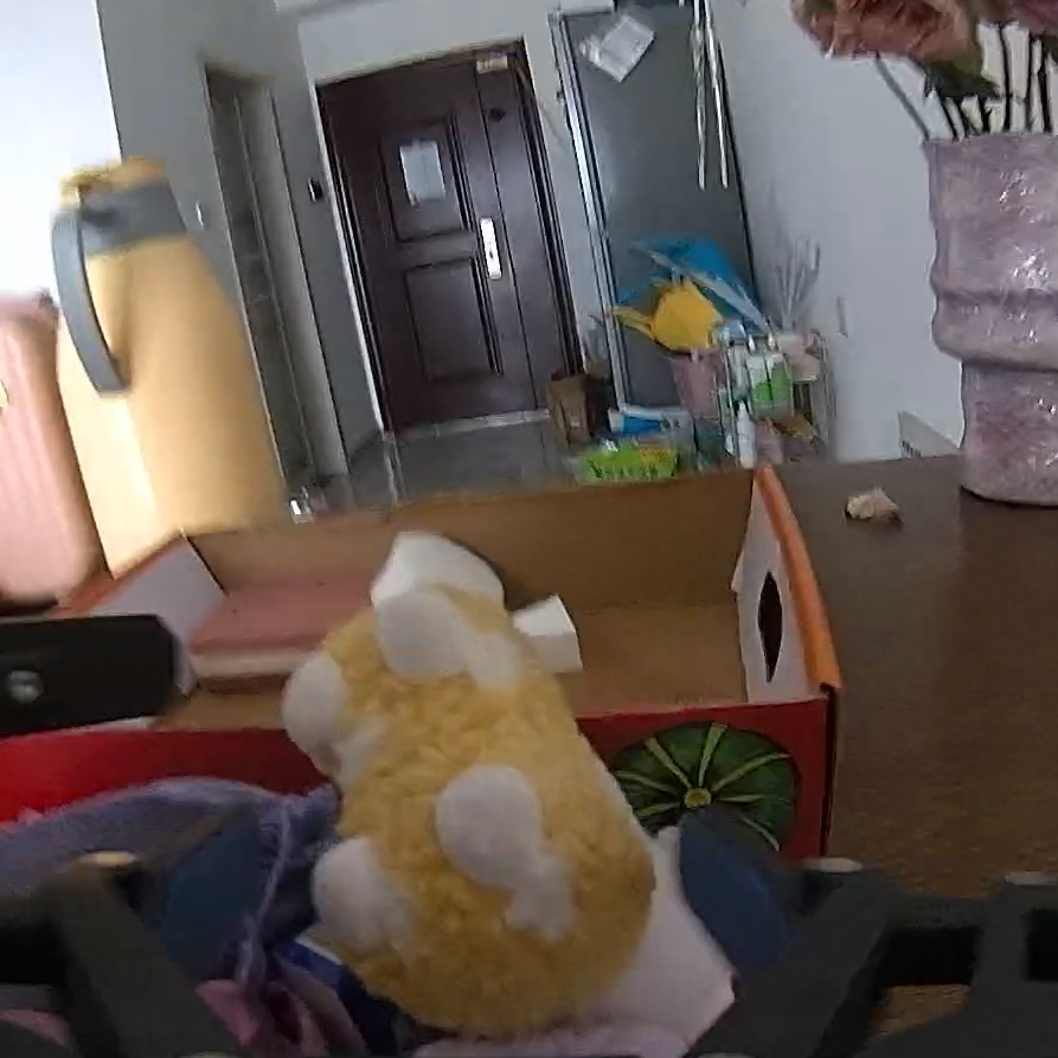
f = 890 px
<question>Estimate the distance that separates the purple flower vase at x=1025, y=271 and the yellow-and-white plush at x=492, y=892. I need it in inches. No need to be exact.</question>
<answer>About 20in apart.</answer>
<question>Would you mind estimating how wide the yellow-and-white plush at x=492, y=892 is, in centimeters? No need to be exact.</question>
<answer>Somewhere near 6cm.</answer>
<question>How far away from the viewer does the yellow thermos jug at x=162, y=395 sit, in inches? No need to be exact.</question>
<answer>Estimated at 21in.</answer>
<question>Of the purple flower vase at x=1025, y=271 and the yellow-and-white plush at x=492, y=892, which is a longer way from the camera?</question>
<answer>Farther: the purple flower vase</answer>
